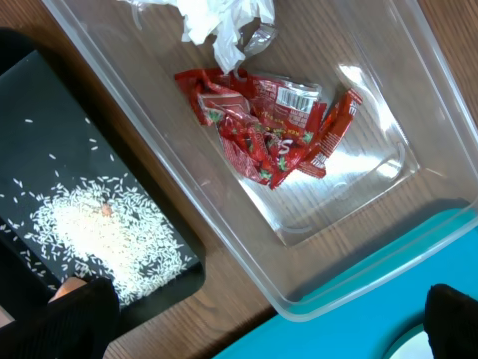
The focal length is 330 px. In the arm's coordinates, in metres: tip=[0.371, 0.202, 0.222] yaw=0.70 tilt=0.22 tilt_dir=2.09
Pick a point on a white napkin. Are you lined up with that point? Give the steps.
White napkin: pixel (221, 20)
Where the gripper would land: (261, 164)
Gap right in the image ~ -0.029 m
Gap up in the image ~ 0.112 m
Image right, in the arm's axes = (cos(yaw), sin(yaw)) = (cos(0.70), sin(0.70)) = (0.765, 0.644)
Image up, in the arm's axes = (-sin(yaw), cos(yaw)) = (-0.644, 0.765)
Move = gap right * image right + gap up * image up = -0.029 * (0.765, 0.644) + 0.112 * (-0.644, 0.765) = (-0.094, 0.067) m
Target = tip + move = (0.371, 0.202) + (-0.094, 0.067) = (0.277, 0.269) m
Length of the move = sqrt((-0.094)**2 + 0.067**2) = 0.115 m
Lined up (within 0.02 m)? 0.115 >= 0.02, so no
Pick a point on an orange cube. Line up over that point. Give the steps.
Orange cube: pixel (104, 209)
Where the gripper would land: (261, 164)
Gap right in the image ~ -0.155 m
Gap up in the image ~ -0.050 m
Image right, in the arm's axes = (cos(yaw), sin(yaw)) = (cos(0.70), sin(0.70)) = (0.765, 0.644)
Image up, in the arm's axes = (-sin(yaw), cos(yaw)) = (-0.644, 0.765)
Move = gap right * image right + gap up * image up = -0.155 * (0.765, 0.644) + (-0.050) * (-0.644, 0.765) = (-0.086, -0.138) m
Target = tip + move = (0.371, 0.202) + (-0.086, -0.138) = (0.285, 0.064) m
Length of the move = sqrt((-0.086)**2 + (-0.138)**2) = 0.163 m
Lined up already (within 0.02 m)? 0.163 >= 0.02, so no
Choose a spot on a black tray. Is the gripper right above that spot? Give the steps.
Black tray: pixel (11, 110)
Where the gripper would land: (261, 164)
Gap right in the image ~ -0.230 m
Gap up in the image ~ 0.045 m
Image right, in the arm's axes = (cos(yaw), sin(yaw)) = (cos(0.70), sin(0.70)) = (0.765, 0.644)
Image up, in the arm's axes = (-sin(yaw), cos(yaw)) = (-0.644, 0.765)
Move = gap right * image right + gap up * image up = -0.230 * (0.765, 0.644) + 0.045 * (-0.644, 0.765) = (-0.205, -0.114) m
Target = tip + move = (0.371, 0.202) + (-0.205, -0.114) = (0.166, 0.088) m
Length of the move = sqrt((-0.205)**2 + (-0.114)**2) = 0.235 m
Lined up (within 0.02 m)? 0.235 >= 0.02, so no
